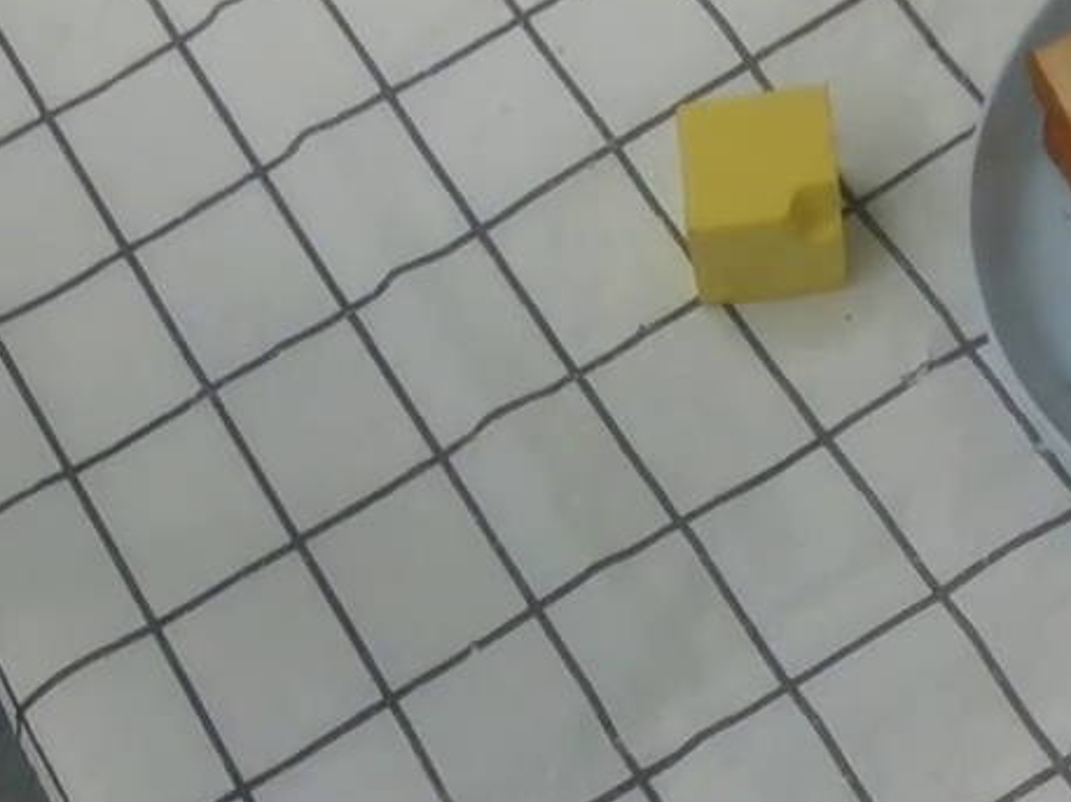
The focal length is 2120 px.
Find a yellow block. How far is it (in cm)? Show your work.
Location: (761, 169)
Opposite edges: (750, 95), (772, 298)
Apparent size = √((772 − 750)² + (298 − 95)²) = 204 px
Real size ≈ 4.7 cm
Distance from the camera = focal length × real size / apparent size = 2120 × 4.7 / 204 = 48.8 cm
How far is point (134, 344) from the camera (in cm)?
53.5
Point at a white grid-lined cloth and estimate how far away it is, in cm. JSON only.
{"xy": [667, 754], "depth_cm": 47.6}
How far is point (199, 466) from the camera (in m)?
0.52
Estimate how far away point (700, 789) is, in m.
0.47
